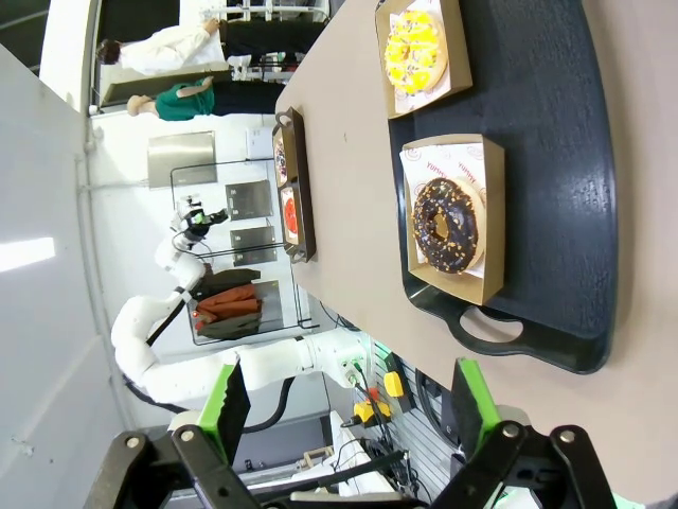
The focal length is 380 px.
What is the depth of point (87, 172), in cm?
368.2
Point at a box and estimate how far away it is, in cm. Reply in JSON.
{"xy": [474, 288], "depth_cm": 33.1}
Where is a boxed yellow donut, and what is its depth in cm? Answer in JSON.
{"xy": [420, 32], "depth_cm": 32.4}
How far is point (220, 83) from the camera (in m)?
2.592
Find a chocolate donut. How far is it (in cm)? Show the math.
Pixel: (441, 204)
Edge pixels: (440, 179), (451, 272)
Size in pixels = √((451 - 440)² + (272 - 179)²) = 94 px
Physical size ≈ 8.8 cm
Distance from the camera = focal length · physical size / size in pixels = 380 · 8.8 / 94 = 35.6 cm
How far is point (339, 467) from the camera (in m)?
1.125
